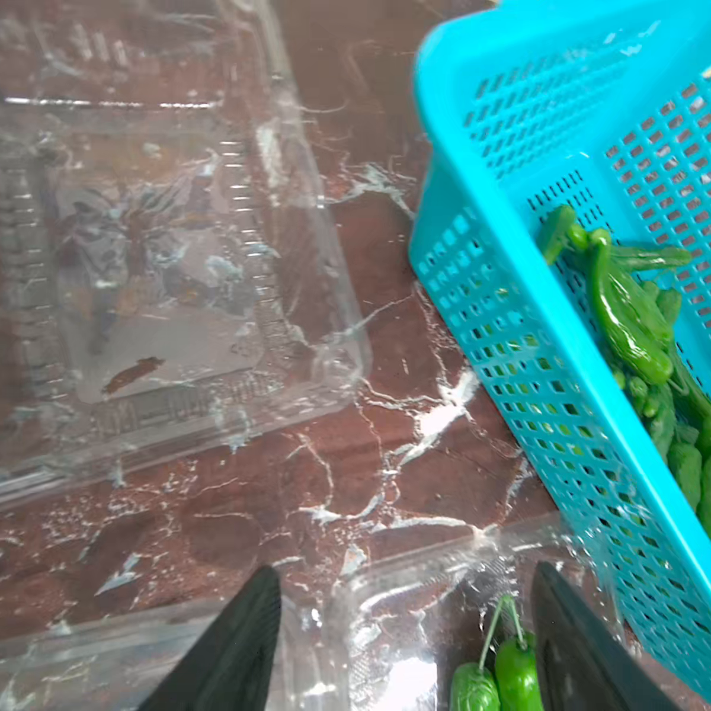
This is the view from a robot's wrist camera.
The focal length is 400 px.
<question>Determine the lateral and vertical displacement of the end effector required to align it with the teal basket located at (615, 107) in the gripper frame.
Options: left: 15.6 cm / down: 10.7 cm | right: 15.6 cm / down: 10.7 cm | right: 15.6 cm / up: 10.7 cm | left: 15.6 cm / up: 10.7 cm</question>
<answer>right: 15.6 cm / up: 10.7 cm</answer>
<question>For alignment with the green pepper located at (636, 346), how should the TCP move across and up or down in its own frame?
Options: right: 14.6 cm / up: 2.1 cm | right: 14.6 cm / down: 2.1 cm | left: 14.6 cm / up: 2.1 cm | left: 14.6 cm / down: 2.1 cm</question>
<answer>right: 14.6 cm / down: 2.1 cm</answer>
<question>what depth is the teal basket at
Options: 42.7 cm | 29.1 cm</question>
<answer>29.1 cm</answer>
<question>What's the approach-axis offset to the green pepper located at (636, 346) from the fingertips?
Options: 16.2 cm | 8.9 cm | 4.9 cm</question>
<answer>16.2 cm</answer>
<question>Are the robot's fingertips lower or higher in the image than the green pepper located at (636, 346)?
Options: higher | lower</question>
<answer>lower</answer>
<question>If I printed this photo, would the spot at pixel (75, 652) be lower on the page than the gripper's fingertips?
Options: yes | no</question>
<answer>yes</answer>
